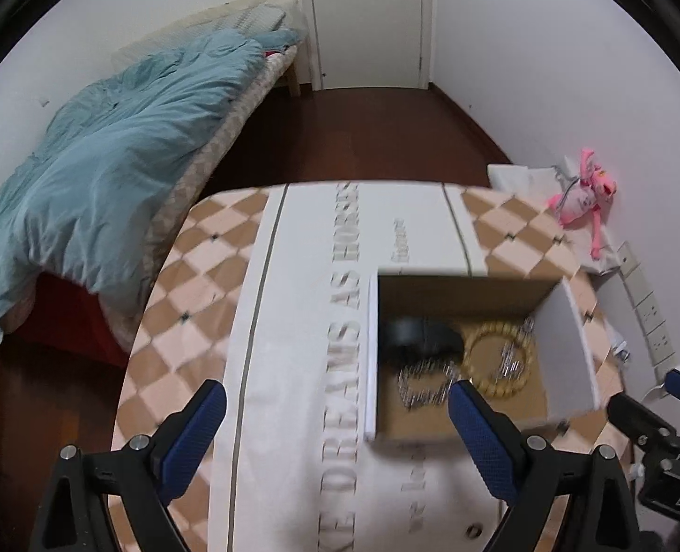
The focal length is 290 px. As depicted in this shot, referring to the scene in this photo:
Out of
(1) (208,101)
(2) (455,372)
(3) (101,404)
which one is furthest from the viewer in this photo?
(3) (101,404)

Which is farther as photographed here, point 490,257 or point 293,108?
point 293,108

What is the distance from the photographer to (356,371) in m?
0.240

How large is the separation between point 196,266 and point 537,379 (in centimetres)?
39.9

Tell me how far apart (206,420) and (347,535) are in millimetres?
175

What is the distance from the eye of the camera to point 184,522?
153mm

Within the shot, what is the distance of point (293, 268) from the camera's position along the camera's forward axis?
0.312 metres

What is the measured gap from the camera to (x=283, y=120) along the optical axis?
64.02 inches

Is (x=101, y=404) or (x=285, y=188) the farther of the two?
(x=101, y=404)

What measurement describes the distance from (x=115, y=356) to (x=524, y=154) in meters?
1.528

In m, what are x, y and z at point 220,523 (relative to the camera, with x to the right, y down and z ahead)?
(-0.100, 0.204, 0.157)

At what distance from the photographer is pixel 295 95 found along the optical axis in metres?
1.920

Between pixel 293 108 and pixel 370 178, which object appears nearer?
pixel 370 178

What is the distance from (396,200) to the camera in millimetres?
373

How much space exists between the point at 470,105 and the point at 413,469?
1.861 metres

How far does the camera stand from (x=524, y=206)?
367mm

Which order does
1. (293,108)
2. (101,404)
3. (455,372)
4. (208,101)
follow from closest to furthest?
(455,372) → (208,101) → (101,404) → (293,108)

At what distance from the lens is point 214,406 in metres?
0.090

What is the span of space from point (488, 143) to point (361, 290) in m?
1.467

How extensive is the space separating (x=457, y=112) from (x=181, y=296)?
1960mm

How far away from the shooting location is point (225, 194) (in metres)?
0.411

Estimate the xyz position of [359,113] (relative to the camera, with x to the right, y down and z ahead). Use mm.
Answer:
(128, -1049, 1633)

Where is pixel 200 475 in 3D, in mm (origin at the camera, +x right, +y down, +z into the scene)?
(-121, 171, 183)
